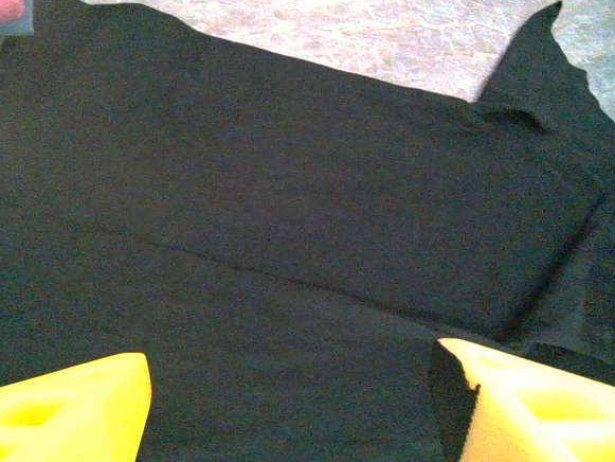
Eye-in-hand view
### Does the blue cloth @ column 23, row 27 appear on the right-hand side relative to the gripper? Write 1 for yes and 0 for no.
0

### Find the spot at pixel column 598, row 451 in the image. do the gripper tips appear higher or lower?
The gripper tips are higher in the image.

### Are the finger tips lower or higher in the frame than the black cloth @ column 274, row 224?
The finger tips are lower in the frame.

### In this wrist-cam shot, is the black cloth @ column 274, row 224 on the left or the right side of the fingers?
Hmm, left.

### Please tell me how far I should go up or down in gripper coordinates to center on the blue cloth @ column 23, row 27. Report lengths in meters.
The gripper's vertical error to the blue cloth @ column 23, row 27, expressed in its own frame, is 0.061 m up.

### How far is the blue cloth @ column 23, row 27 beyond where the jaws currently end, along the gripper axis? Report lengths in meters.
0.232 m ahead.

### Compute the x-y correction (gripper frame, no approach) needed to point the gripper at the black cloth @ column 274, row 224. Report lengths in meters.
Move the gripper 0.011 m to the left and 0.082 m down.

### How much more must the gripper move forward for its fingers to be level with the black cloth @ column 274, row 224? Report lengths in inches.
Roughly 8.7 in ahead of the tips.

